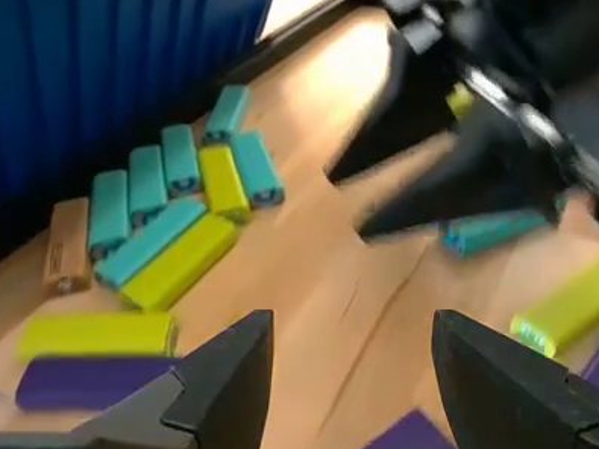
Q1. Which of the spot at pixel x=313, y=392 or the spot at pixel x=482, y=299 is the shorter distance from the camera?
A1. spot at pixel x=313, y=392

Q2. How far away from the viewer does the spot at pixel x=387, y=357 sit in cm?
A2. 23.3

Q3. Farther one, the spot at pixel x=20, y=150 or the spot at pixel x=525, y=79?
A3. spot at pixel x=20, y=150

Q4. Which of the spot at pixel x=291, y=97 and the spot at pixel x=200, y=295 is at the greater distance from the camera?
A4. spot at pixel x=291, y=97

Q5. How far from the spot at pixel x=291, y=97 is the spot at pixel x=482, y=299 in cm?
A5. 25.3

